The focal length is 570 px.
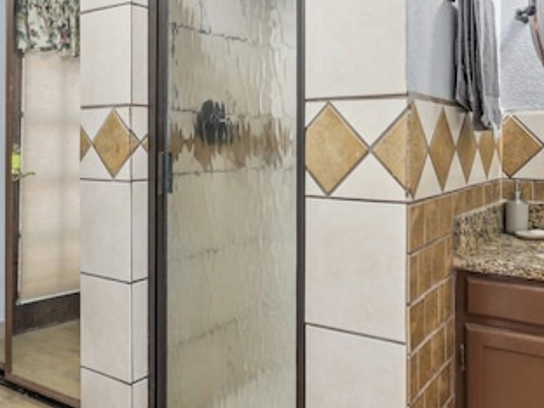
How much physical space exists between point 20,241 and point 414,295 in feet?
7.44

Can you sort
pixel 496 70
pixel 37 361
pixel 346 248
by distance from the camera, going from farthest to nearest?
1. pixel 37 361
2. pixel 496 70
3. pixel 346 248

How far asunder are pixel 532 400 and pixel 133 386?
3.90 feet

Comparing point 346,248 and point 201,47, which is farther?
point 201,47

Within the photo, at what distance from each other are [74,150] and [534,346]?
2.53 metres

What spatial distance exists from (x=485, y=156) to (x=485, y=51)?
43 centimetres

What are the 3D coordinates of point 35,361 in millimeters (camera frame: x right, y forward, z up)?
(-1150, 2939, -756)

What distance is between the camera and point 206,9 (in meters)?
1.73

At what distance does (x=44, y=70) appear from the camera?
3.02 meters

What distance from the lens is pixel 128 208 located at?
6.08 feet

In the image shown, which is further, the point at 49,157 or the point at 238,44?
the point at 49,157

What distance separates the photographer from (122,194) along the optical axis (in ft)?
6.13

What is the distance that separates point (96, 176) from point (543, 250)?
1475 millimetres

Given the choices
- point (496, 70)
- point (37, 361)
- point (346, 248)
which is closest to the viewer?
point (346, 248)

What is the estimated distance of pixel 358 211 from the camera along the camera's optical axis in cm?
142

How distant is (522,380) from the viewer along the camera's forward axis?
1622 mm

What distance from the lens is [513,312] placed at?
1.61 meters

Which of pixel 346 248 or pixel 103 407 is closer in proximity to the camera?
pixel 346 248

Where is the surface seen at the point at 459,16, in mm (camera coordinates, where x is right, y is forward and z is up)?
(534, 1560, 534)

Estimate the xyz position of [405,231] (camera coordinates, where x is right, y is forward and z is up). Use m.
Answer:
(0.31, 1.35, -0.06)

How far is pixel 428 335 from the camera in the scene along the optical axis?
150 centimetres

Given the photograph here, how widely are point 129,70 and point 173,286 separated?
0.71m

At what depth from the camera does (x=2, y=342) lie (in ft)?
10.3
